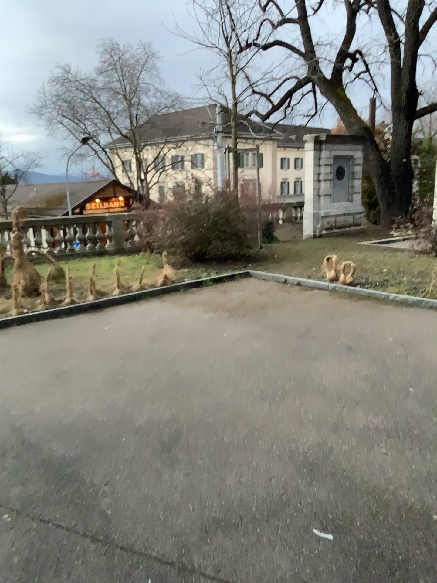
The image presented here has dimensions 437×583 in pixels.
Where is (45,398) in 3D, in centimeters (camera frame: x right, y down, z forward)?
(-130, 86, 366)

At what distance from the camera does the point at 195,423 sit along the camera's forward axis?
3176 millimetres

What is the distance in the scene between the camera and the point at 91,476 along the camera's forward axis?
2.63 metres

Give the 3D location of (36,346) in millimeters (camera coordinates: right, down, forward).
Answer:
(-1828, 616, 4891)

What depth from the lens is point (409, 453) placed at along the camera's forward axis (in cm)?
273

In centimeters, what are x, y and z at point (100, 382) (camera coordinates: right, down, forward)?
(-95, 79, 391)

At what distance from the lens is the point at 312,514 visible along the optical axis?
2.27 m

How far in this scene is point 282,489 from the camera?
245 centimetres

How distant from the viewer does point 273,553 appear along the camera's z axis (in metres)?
2.03

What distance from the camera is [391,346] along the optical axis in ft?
14.6

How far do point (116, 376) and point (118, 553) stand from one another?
2.07 m

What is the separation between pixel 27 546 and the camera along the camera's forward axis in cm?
212

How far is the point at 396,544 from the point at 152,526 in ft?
3.51

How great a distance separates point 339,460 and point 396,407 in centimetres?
80

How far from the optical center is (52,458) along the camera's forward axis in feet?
9.26

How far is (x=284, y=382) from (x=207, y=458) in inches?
46.8
